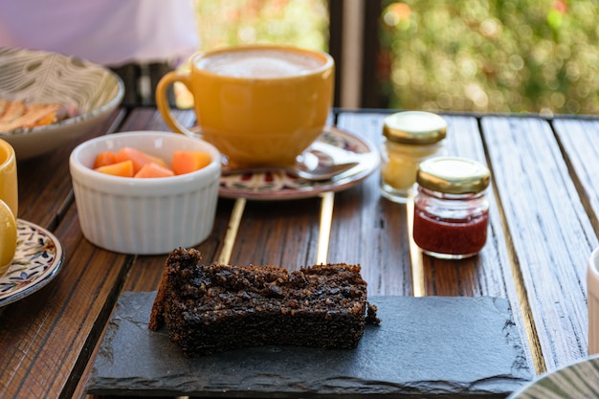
Tell me the distance from the viewpoint to the patterned ceramic plate at column 299, row 186.
(A) 1.77 m
(B) 0.87 m
(B) 0.87 m
is the yellow ceramic cup at column 255, row 100 more distant from the lens than the chocolate cake slice at column 258, row 304
(A) Yes
(B) No
(A) Yes
In this image, which is closer: the spot at pixel column 357, row 322 or the white bowl at column 145, row 198?
(A) the spot at pixel column 357, row 322
(B) the white bowl at column 145, row 198
(A) the spot at pixel column 357, row 322
Please compute the straight-line distance between the silver spoon at column 301, row 172 and the yellow ceramic cup at column 255, row 100.
(A) 0.20 m
(B) 0.06 m
(C) 0.36 m
(D) 0.11 m
(B) 0.06 m
Check whether the distance from the camera to the spot at pixel column 482, row 287 is below 1 m.
(A) Yes
(B) No
(A) Yes
